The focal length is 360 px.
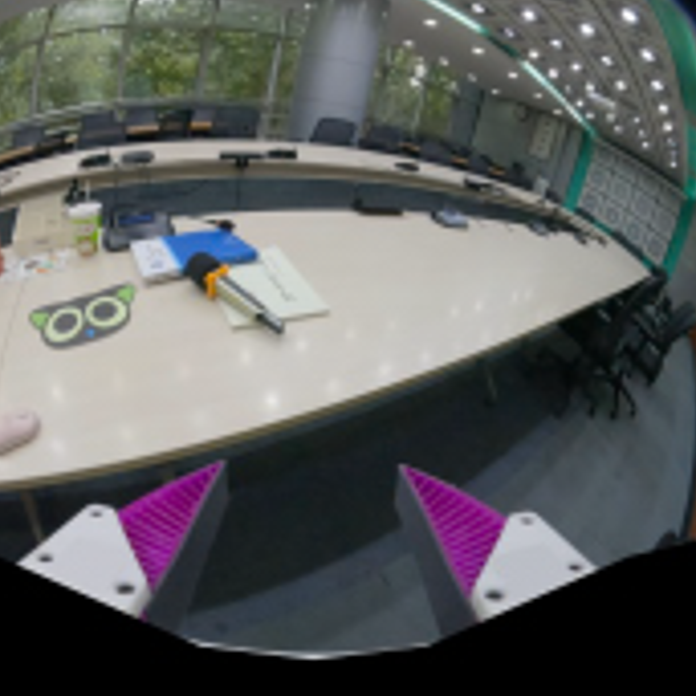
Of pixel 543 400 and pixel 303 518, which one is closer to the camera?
pixel 303 518

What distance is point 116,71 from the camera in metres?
3.00

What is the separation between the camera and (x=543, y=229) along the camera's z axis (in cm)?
222.3

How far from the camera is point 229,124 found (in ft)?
9.66

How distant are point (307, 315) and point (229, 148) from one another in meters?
2.00

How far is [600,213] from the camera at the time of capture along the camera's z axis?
257.38 inches

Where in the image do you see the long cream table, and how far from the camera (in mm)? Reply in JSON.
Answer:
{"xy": [348, 352], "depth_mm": 670}

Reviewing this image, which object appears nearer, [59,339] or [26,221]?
[59,339]

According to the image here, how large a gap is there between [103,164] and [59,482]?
183.7 centimetres

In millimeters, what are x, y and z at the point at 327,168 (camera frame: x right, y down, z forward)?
(-118, -1227, 2230)

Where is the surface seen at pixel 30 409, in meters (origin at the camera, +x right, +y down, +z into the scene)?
(-0.479, 0.101, 0.372)

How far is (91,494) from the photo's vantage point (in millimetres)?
935

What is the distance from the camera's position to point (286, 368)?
1.964 ft

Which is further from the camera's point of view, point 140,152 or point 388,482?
point 140,152

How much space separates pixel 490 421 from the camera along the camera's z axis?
1758 mm

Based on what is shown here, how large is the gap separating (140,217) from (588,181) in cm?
947.1

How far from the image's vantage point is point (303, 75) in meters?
3.41

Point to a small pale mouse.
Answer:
[14,429]

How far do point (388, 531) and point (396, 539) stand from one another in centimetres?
4.5
